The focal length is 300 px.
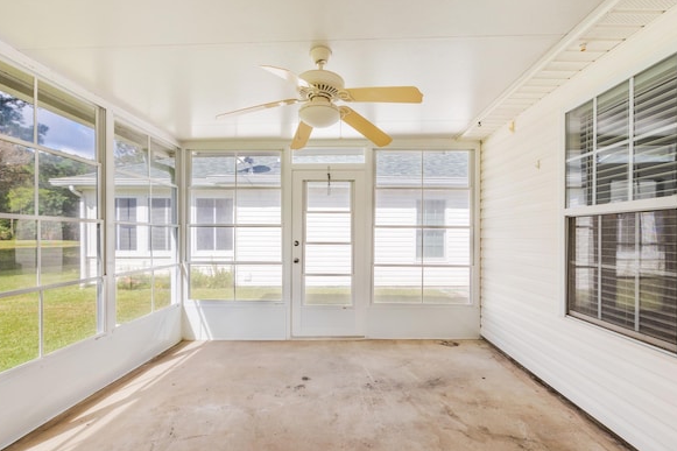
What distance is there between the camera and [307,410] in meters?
2.30

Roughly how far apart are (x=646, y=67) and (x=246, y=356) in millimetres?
4040

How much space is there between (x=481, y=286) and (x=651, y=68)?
2664mm

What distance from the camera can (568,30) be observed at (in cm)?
181

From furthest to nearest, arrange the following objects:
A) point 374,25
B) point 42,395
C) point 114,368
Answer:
1. point 114,368
2. point 42,395
3. point 374,25

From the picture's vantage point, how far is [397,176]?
3923 mm

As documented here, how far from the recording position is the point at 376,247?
3.91 metres

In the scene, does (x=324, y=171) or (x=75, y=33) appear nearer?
(x=75, y=33)

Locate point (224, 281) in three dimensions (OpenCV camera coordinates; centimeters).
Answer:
(-149, 73, 391)

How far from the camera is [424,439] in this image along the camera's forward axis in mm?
1990

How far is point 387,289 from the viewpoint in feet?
12.8

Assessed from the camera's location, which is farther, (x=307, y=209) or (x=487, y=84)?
(x=307, y=209)

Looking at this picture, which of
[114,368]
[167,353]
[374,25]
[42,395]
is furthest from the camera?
[167,353]

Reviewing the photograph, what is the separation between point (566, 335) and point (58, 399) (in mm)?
3941

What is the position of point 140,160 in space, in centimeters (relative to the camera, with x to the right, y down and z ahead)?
(-216, -71, 326)

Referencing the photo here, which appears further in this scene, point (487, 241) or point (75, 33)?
point (487, 241)

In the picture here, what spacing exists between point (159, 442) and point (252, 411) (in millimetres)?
611

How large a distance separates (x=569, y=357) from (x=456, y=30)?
2.55 m

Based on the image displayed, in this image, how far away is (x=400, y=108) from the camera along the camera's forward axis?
9.53 ft

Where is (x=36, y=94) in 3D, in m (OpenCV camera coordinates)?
(-2.19, -0.95, 2.17)

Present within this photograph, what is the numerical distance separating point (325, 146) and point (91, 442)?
134 inches

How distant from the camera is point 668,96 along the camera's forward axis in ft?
5.57

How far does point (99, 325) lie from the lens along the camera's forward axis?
2.66 m
